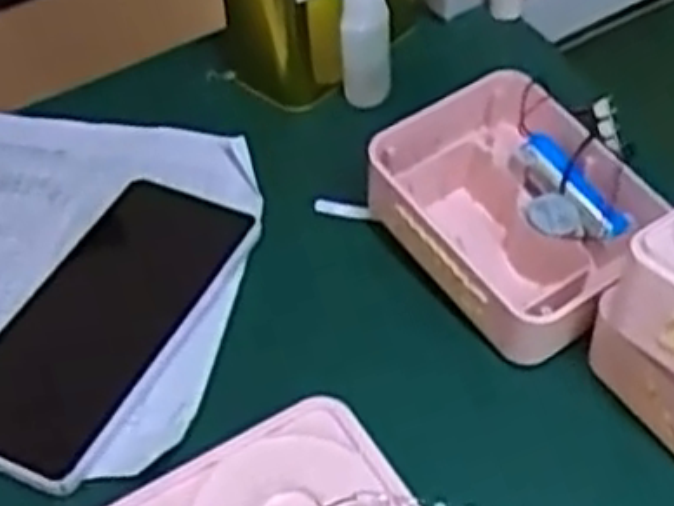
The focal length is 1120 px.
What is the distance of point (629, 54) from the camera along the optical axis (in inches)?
31.81

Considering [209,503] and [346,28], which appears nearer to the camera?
[209,503]

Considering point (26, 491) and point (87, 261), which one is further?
point (87, 261)

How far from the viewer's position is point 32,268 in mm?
543

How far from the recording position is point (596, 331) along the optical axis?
489 mm

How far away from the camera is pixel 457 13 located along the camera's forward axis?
0.678 m

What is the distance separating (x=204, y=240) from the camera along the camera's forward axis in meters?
0.545

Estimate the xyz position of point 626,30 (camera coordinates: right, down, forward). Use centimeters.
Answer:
(20.7, -15.9, 78.1)

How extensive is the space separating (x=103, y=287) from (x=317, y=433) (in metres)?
0.144

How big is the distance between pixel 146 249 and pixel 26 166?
0.312ft

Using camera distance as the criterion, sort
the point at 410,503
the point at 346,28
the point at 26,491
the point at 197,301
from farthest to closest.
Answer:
the point at 346,28 > the point at 197,301 > the point at 26,491 > the point at 410,503

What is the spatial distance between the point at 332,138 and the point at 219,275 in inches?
4.19

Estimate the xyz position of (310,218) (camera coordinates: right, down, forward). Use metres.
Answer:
(-0.014, -0.018, 0.579)

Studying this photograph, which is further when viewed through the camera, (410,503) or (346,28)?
(346,28)

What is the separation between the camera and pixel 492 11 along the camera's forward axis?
68.1 centimetres

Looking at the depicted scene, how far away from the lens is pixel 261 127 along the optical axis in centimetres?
60.6

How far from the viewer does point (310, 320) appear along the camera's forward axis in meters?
0.556

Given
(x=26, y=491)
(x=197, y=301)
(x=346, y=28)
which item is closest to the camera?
(x=26, y=491)

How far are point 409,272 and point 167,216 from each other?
122 millimetres

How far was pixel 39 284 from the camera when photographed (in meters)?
0.541

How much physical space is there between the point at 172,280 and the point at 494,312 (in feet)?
0.496

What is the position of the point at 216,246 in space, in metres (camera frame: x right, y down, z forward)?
(-0.058, -0.004, 0.545)

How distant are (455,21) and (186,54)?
6.43 inches
